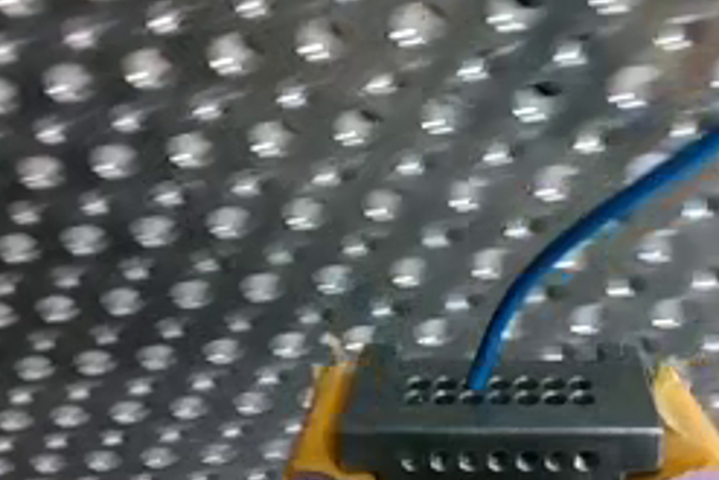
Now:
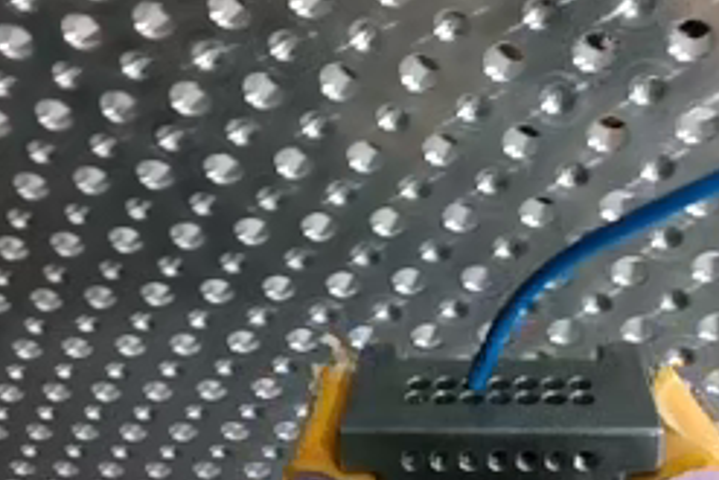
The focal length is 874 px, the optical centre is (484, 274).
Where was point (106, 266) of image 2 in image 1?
out of view
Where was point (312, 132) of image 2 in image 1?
out of view
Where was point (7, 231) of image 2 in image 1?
out of view
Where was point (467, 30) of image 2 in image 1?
[71, 133]
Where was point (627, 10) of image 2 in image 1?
[209, 113]
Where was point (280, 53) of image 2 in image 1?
out of view
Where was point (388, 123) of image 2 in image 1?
[27, 218]
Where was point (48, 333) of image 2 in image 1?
out of view
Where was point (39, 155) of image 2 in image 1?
out of view
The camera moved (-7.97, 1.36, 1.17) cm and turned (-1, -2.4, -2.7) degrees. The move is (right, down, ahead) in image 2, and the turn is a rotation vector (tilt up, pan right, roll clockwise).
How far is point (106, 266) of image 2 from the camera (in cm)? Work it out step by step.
Match in image 1: out of view, so can't triangulate
Depth by eye ≈ 26.0 cm
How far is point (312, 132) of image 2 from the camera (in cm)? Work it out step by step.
Match in image 1: out of view, so can't triangulate
Depth by eye ≈ 21.5 cm
